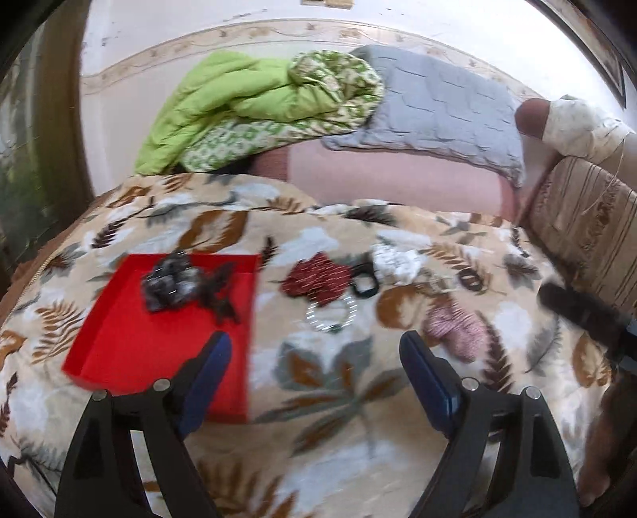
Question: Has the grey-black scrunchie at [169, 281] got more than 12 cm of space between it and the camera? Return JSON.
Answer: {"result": true}

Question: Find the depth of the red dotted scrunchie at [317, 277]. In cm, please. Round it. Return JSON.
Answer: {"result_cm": 33}

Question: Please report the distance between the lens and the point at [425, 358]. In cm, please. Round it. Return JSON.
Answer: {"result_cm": 9}

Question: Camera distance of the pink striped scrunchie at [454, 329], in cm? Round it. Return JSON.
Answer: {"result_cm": 29}

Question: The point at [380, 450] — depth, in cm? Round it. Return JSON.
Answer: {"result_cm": 17}

